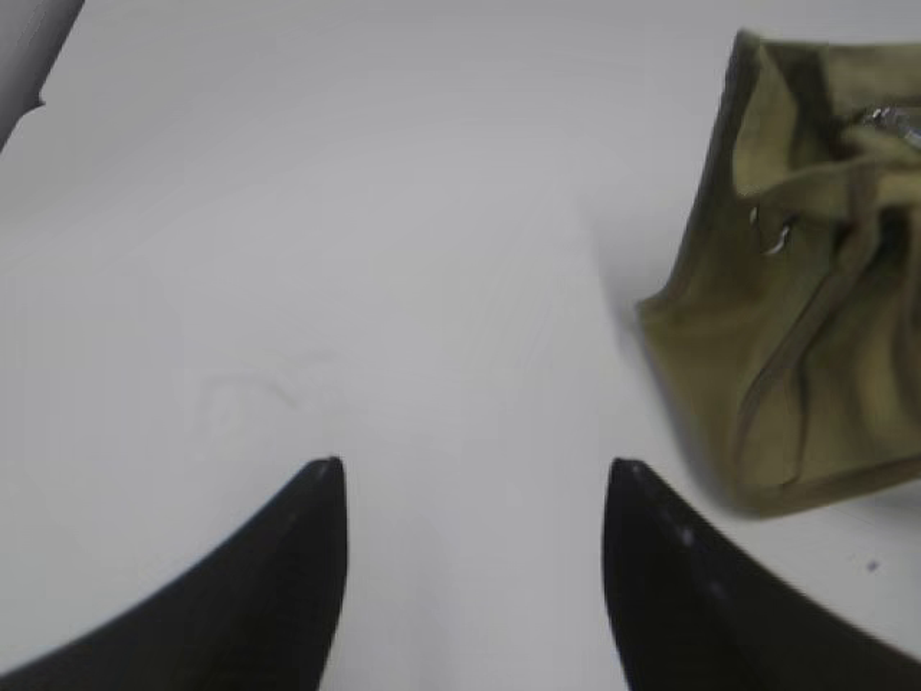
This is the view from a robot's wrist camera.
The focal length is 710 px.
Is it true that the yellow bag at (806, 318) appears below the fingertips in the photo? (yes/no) no
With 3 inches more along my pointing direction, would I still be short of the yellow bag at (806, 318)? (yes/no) yes
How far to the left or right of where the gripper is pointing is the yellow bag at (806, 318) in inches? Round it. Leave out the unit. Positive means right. +6
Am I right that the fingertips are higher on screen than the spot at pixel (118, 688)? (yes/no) yes
